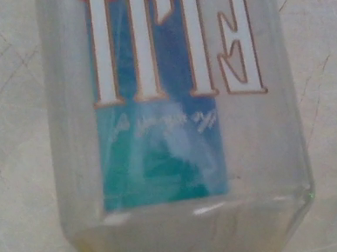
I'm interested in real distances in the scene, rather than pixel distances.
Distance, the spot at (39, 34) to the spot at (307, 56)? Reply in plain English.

The real-world distance between the spot at (39, 34) and the spot at (307, 56) is approximately 3.9 inches.

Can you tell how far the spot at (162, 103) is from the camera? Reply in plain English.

The spot at (162, 103) has a depth from the camera of 2.5 inches.

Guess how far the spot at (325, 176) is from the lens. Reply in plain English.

Measured from the camera, the spot at (325, 176) is 4.7 inches away.

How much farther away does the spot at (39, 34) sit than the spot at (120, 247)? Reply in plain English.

Behind the spot at (120, 247), at a greater camera distance, sits the spot at (39, 34), by 2.2 inches.

